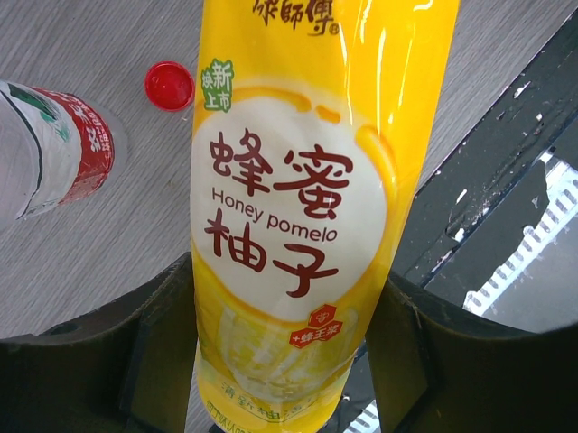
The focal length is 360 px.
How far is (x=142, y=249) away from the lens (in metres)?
0.267

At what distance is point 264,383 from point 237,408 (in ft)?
0.065

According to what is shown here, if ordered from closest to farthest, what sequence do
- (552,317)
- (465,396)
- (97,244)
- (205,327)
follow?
(465,396)
(205,327)
(97,244)
(552,317)

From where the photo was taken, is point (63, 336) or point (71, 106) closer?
point (63, 336)

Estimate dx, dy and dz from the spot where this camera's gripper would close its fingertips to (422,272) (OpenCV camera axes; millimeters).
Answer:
(116, 28, 152)

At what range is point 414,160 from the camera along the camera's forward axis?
8.2cm

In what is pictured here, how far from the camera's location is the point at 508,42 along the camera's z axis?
0.268m

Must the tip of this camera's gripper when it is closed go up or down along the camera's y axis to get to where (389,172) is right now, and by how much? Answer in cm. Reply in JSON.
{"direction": "up", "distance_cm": 2.8}

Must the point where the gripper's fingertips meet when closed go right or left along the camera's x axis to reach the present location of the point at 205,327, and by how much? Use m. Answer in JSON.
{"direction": "left", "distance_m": 0.023}

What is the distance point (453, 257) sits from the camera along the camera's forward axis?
0.989 ft

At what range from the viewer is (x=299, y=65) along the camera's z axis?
2.64 inches

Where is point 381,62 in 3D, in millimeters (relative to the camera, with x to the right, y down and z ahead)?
(17, -29, 67)

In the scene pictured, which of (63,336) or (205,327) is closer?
(63,336)

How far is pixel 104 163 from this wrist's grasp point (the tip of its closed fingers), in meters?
0.120

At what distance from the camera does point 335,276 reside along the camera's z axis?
0.287ft

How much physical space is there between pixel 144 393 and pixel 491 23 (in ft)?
1.052

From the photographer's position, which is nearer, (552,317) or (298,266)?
(298,266)

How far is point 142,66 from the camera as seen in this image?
240 millimetres

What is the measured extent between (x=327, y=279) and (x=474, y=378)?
0.126 feet

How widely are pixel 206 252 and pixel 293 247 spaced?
0.090 feet

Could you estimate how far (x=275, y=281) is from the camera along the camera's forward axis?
0.289 feet

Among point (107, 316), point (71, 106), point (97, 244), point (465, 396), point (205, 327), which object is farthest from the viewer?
point (97, 244)

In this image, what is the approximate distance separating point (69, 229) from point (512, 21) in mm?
366

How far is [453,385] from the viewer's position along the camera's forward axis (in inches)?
2.52

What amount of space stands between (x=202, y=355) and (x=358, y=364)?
225mm

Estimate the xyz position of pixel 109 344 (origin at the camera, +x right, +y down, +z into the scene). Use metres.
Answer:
(-0.034, 0.024, 0.067)

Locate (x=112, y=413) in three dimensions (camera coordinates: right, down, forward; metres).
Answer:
(-0.035, 0.039, 0.070)
